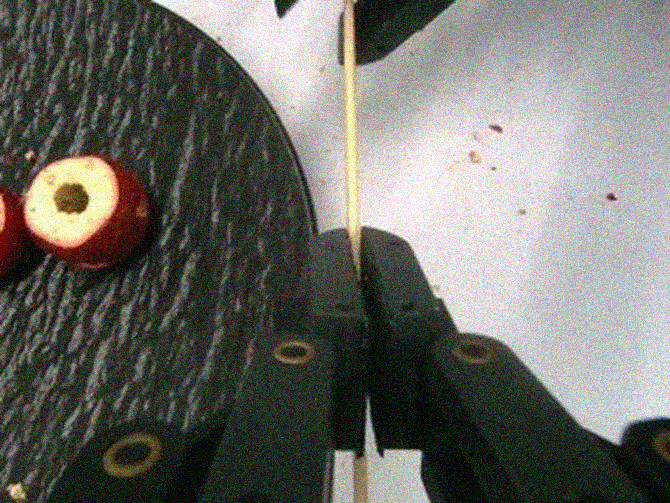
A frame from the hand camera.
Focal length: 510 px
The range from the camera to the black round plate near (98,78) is 15 centimetres.
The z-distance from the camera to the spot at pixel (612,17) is 18 centimetres.
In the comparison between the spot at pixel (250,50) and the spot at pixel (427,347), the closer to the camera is the spot at pixel (427,347).
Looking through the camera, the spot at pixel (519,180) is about 17 centimetres away.
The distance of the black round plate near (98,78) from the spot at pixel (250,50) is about 5 centimetres.
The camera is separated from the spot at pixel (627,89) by 18 centimetres.
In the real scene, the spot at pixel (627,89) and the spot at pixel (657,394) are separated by 10 centimetres, point to point.
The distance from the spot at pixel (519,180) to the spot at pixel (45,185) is 14 centimetres.
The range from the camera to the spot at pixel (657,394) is 15 centimetres.
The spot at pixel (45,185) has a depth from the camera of 13 centimetres.
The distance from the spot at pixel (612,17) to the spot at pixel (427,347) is 17 centimetres.
